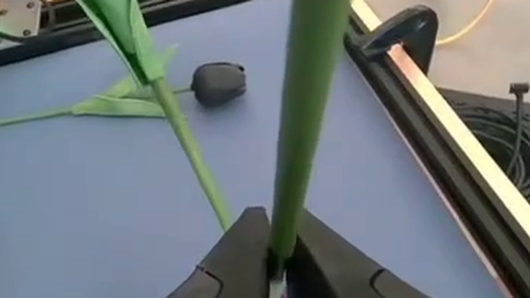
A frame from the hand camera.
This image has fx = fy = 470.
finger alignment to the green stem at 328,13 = 0 centimeters to the right / 5 centimeters up
